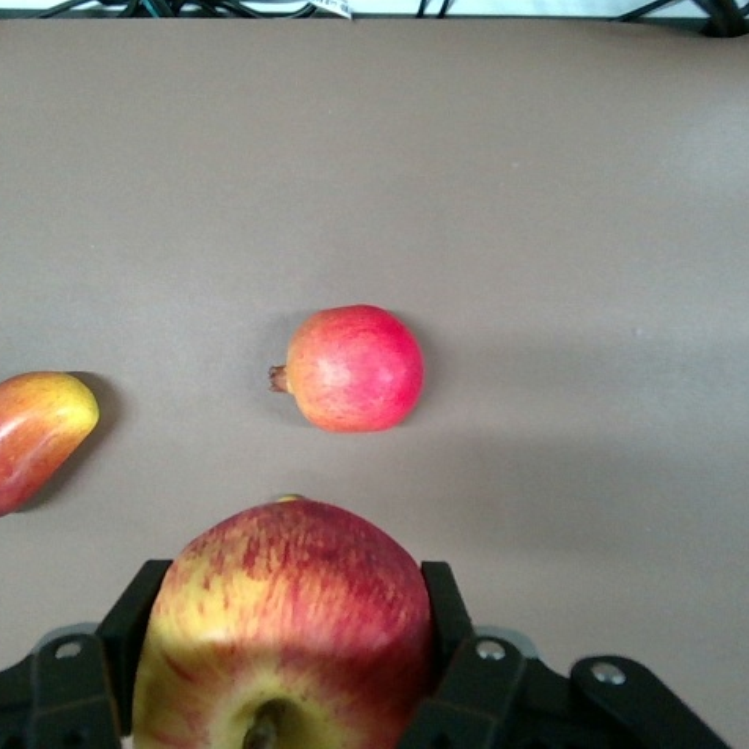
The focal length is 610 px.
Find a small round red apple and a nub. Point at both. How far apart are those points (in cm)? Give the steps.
Small round red apple: pixel (290, 617), depth ≈ 11.9 cm
Nub: pixel (279, 378), depth ≈ 35.0 cm
Gap in the image plane ≈ 5.2 cm
Depth gap = 35.0 - 11.9 = 23.1 cm
Distance = sqrt(gap in the image plane^2 + depth gap^2) = sqrt(5.2^2 + 23.1^2) = 23.7 cm
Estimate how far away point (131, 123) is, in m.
0.392
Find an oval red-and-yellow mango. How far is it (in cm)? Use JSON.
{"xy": [3, 444], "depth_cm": 34.9}
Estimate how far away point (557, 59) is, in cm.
37.4
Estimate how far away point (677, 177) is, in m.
0.371
